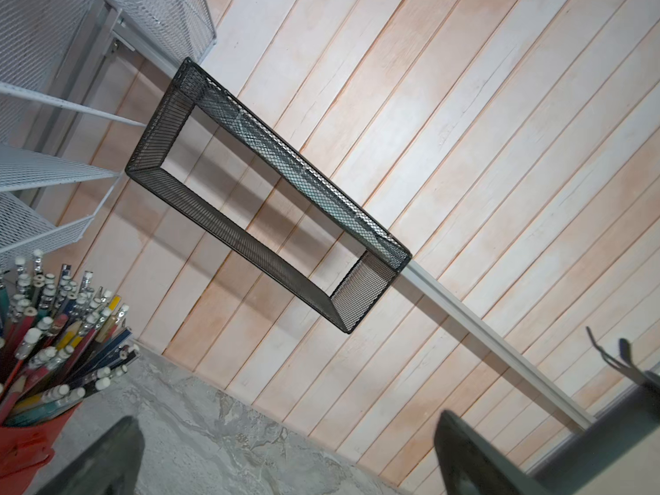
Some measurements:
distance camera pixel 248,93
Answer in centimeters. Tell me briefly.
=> Seen from the camera, pixel 248,93 lies at a depth of 42.5cm.
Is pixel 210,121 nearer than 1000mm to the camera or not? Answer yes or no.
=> Yes.
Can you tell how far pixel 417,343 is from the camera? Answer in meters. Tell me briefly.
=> From the viewpoint of this photo, pixel 417,343 is 0.619m away.
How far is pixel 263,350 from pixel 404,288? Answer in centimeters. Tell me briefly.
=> From pixel 263,350 to pixel 404,288 it is 28.7cm.
